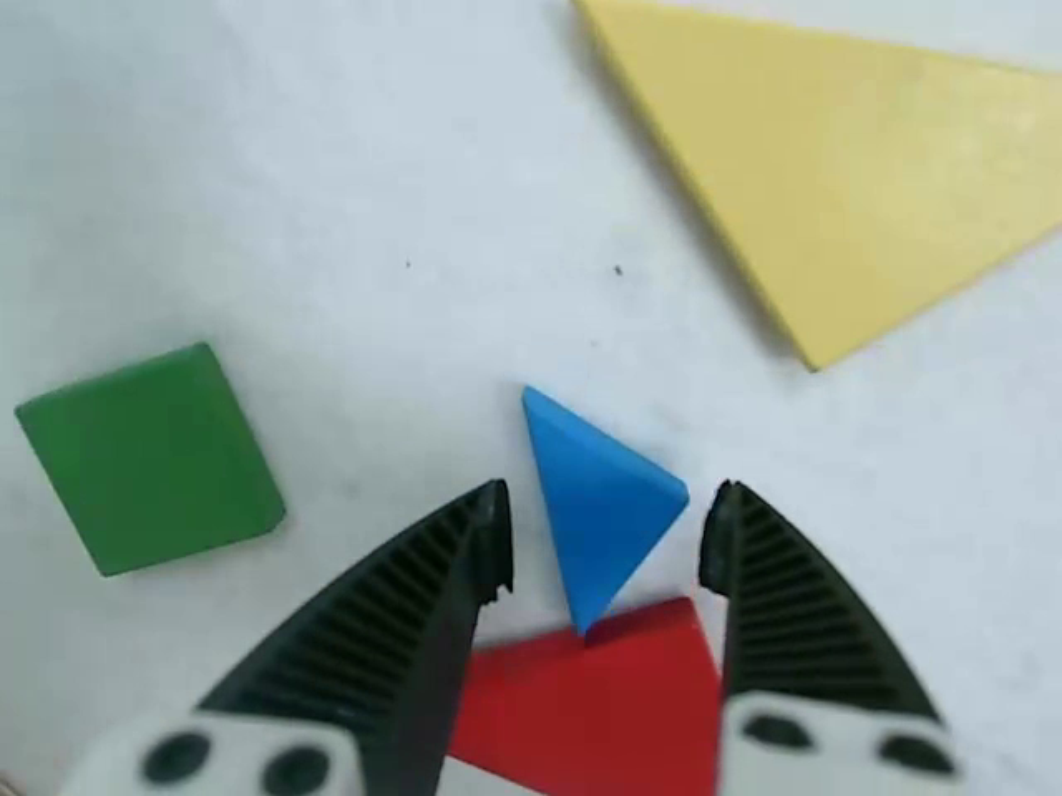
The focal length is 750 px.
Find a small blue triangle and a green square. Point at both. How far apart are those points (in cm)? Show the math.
Small blue triangle: pixel (599, 490), depth ≈ 12.8 cm
Green square: pixel (148, 455), depth ≈ 13.1 cm
Difference across the image ≈ 7.8 cm
Depth difference = 13.1 − 12.8 = 0.3 cm
Straight-line distance = √(difference across the image² + depth difference²) = √(7.8² + 0.3²) = 7.8 cm
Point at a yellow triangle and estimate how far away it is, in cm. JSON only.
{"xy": [830, 168], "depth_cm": 11.2}
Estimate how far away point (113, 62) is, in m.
0.119
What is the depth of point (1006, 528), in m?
0.135
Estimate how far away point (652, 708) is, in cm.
14.3
